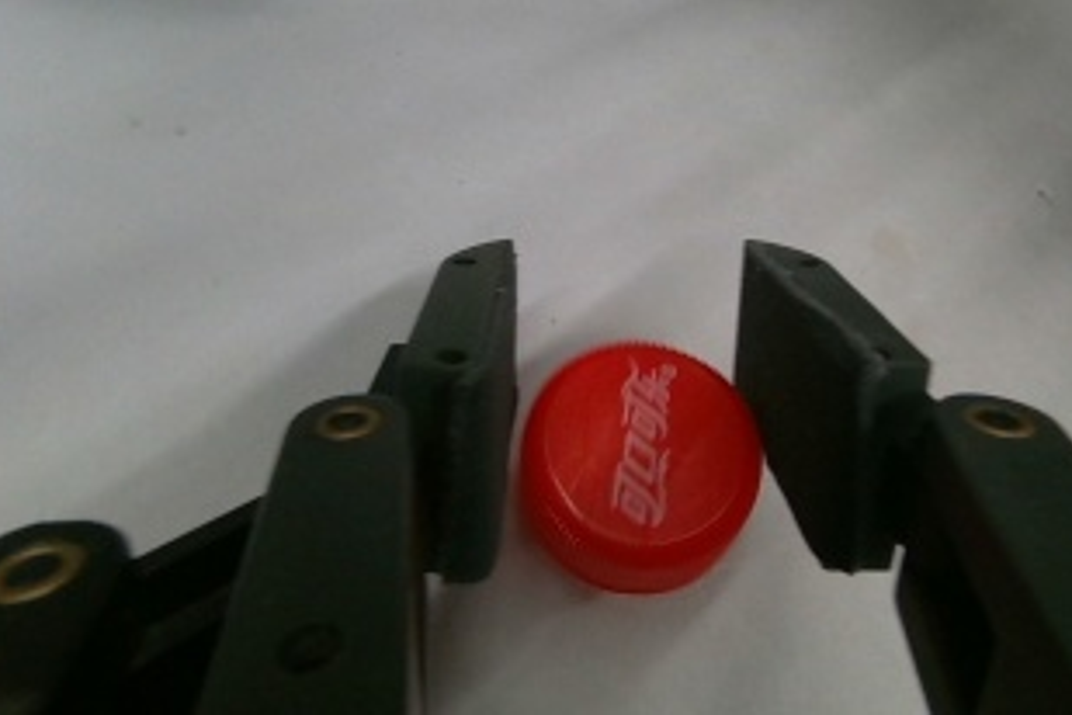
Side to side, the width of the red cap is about 1.1 inches.
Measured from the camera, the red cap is 3.4 inches away.
